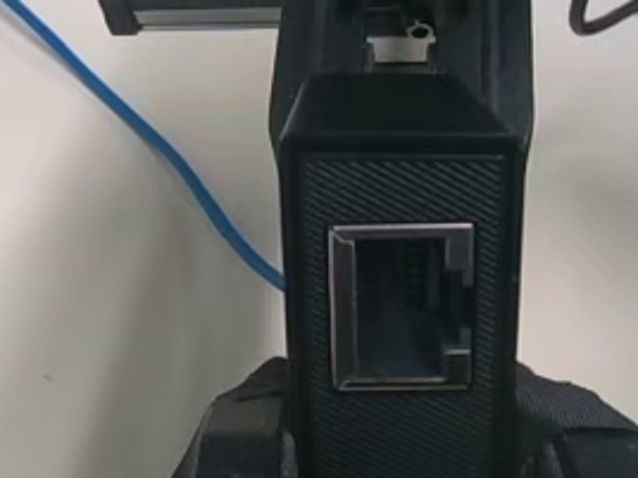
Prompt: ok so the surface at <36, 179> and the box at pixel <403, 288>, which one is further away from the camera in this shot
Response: The surface at <36, 179>

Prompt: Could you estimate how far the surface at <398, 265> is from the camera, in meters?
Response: 0.079 meters

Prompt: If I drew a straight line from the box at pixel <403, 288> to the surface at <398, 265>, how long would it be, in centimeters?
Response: 0.2 centimeters

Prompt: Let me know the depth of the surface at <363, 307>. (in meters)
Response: 0.079 meters

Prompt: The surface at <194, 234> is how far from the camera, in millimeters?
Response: 319 millimeters

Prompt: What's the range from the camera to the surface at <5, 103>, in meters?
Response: 0.351 meters

